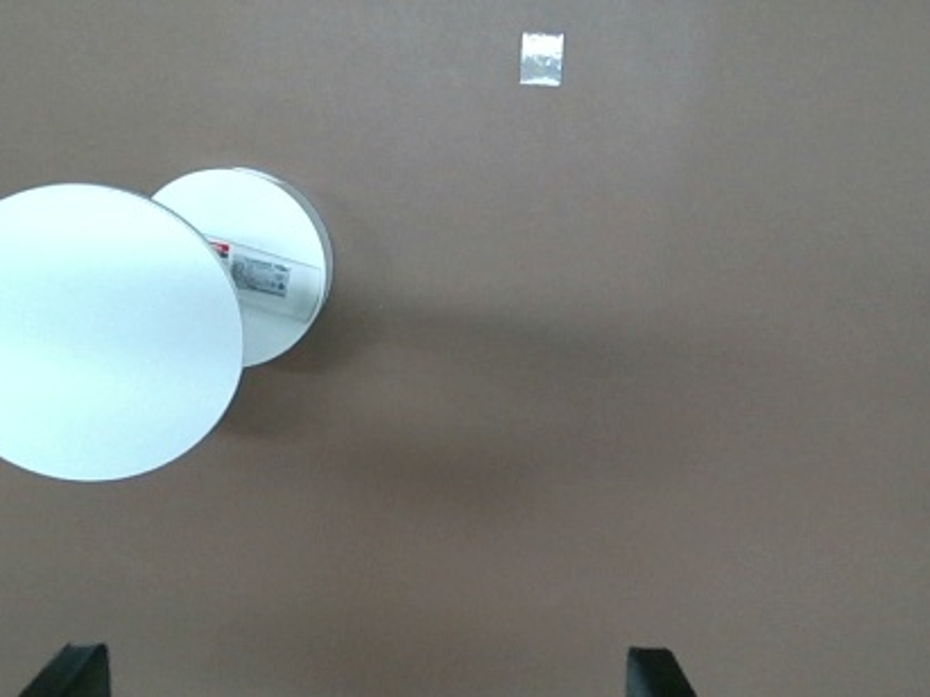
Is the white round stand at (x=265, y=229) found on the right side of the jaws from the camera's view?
no
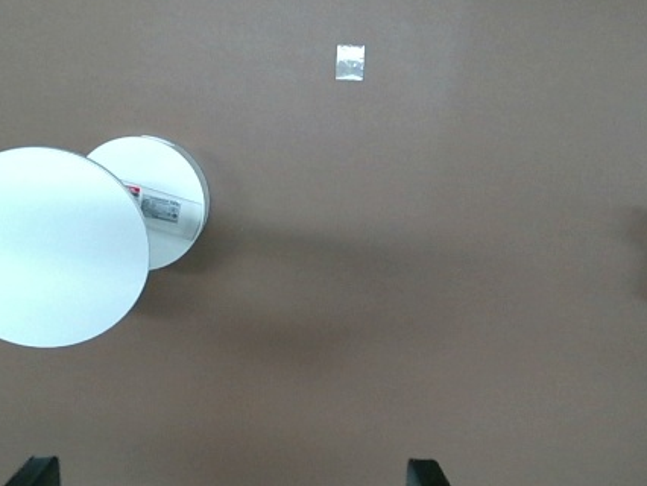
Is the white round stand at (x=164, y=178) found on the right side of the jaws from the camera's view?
no
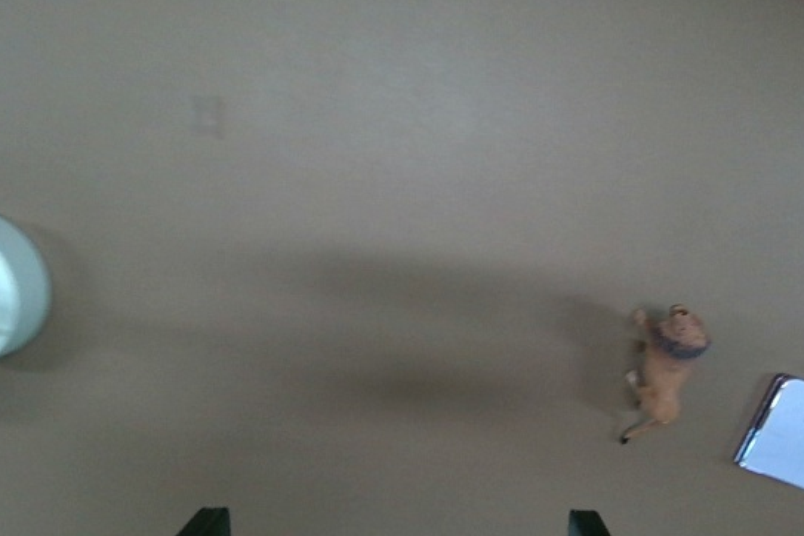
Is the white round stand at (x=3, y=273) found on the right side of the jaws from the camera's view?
no
